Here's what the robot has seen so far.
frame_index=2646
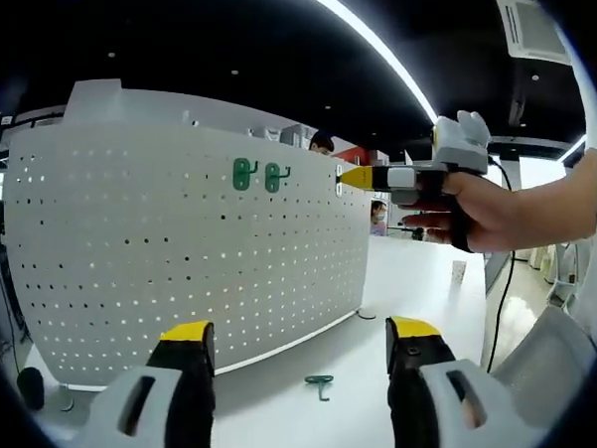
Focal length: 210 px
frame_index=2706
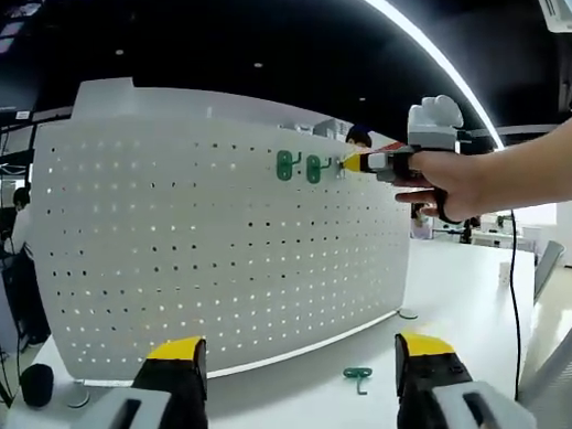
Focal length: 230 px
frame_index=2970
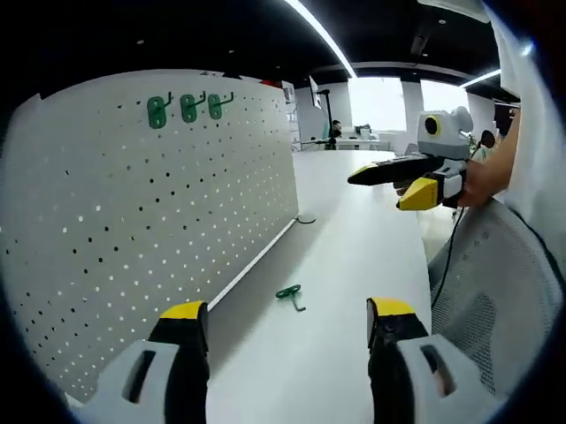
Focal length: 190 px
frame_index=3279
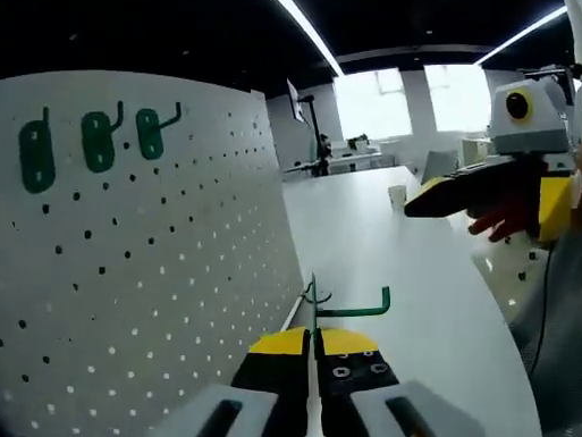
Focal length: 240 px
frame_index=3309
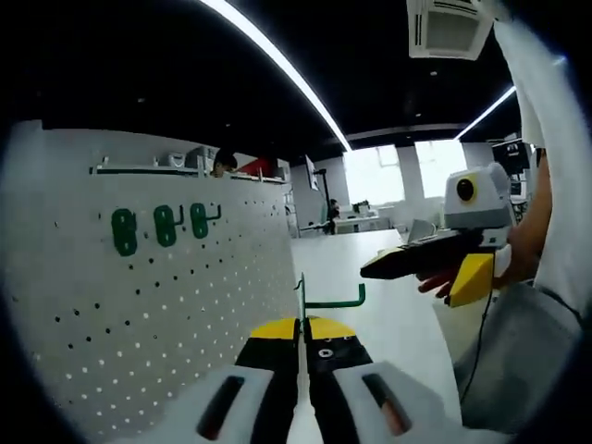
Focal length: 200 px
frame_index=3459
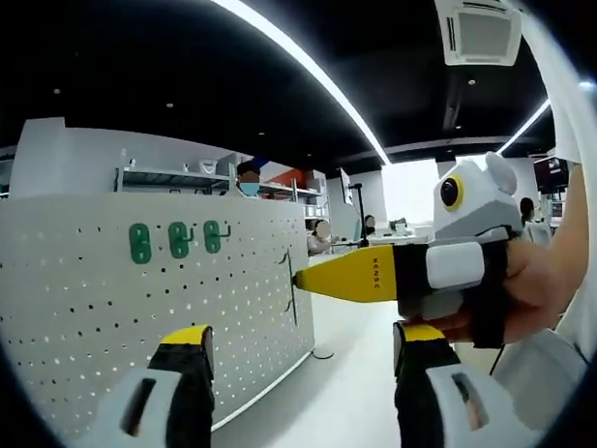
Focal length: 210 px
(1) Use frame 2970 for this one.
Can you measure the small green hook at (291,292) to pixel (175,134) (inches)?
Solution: Estimated: 11.7 inches.
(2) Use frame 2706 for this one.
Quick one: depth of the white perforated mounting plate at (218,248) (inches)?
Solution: 11.5 inches.
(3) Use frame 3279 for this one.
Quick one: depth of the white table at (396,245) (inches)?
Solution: About 21.7 inches from the camera.
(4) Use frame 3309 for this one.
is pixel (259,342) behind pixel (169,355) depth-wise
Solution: no
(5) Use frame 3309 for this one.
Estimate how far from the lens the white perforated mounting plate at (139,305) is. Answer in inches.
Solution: 5.2 inches.
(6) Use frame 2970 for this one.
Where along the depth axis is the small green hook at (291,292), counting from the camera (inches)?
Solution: I'd estimate 11.6 inches.
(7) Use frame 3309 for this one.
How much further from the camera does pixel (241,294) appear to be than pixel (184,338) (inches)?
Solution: Something like 4.3 inches.
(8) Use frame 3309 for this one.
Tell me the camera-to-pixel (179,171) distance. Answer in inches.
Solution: Estimated at 87.9 inches.
